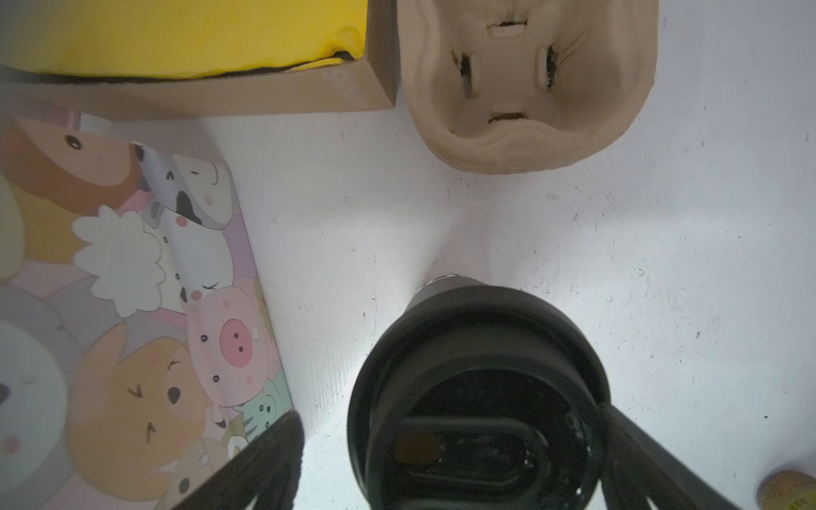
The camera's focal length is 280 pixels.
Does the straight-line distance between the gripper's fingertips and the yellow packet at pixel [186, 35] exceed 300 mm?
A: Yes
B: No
B
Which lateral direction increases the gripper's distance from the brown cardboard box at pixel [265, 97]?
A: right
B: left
A
